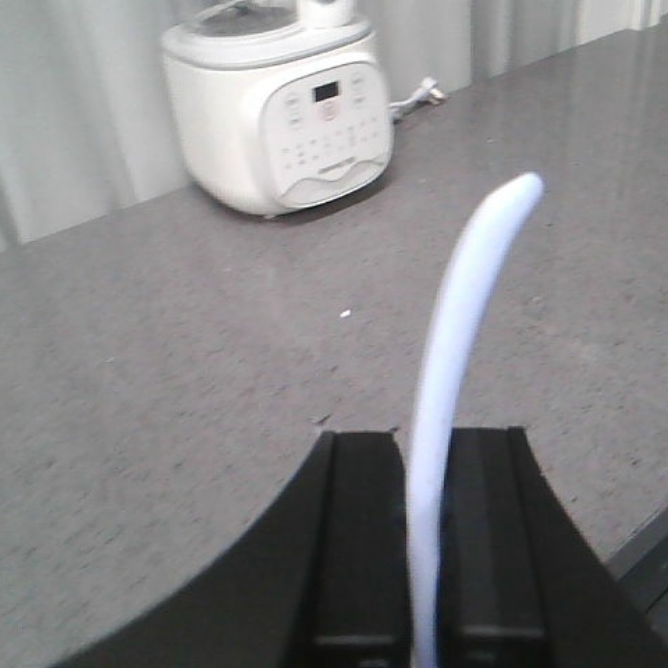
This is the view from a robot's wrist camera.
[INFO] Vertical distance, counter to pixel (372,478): 11.2 inches
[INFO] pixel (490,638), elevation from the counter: 11.6 inches
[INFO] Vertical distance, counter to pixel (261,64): 6.6 inches
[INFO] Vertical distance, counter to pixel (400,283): 0.0 inches
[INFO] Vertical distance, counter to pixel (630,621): 11.6 inches
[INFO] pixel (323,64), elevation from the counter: 6.2 inches
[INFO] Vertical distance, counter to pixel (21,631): 0.0 inches
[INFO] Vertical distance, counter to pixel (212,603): 11.9 inches
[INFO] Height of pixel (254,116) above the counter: 5.0 inches
